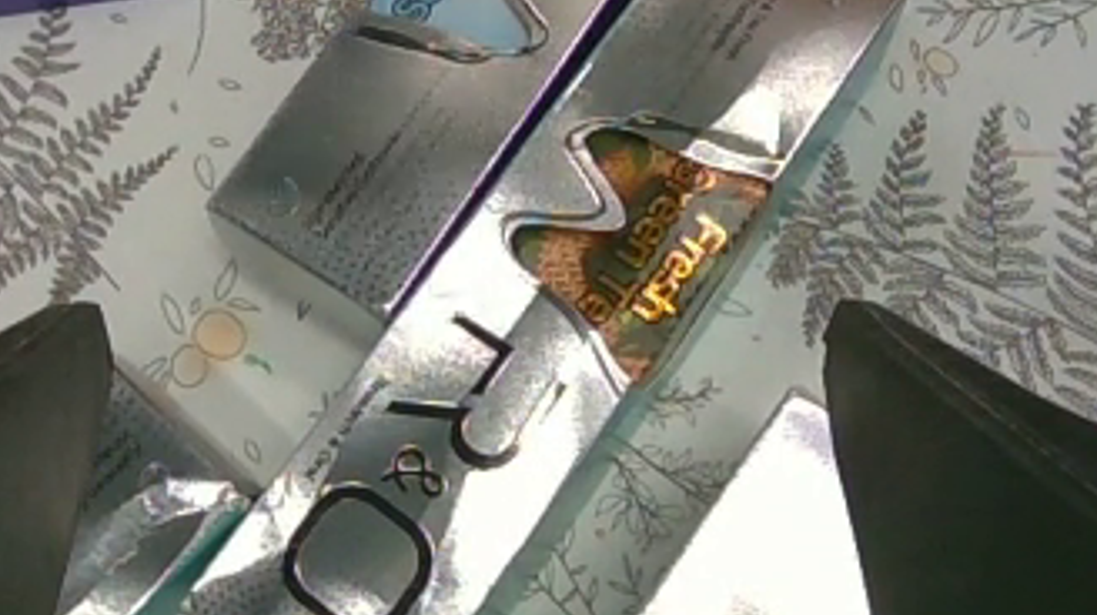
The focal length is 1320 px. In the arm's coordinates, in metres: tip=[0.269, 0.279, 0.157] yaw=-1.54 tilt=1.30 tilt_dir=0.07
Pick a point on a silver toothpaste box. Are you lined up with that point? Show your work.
Silver toothpaste box: pixel (610, 242)
Going straight down, the gripper lands at: (534, 497)
Offset right in the picture ≈ 0.016 m
Offset up in the picture ≈ 0.049 m
Picture right, in the arm's axes = (cos(yaw), sin(yaw)) = (cos(-1.54), sin(-1.54)) = (0.031, -1.000)
Picture up, in the arm's axes = (-sin(yaw), cos(yaw)) = (1.000, 0.031)
Move = offset right × picture right + offset up × picture up = 0.016 × (0.031, -1.000) + 0.049 × (1.000, 0.031) = (0.049, -0.014) m
Target = tip + move = (0.269, 0.279) + (0.049, -0.014) = (0.318, 0.265) m
Distance to move = √(0.049² + (-0.014)²) = 0.051 m
Lined up (within 0.02 m)? 0.051 ≥ 0.02, so no
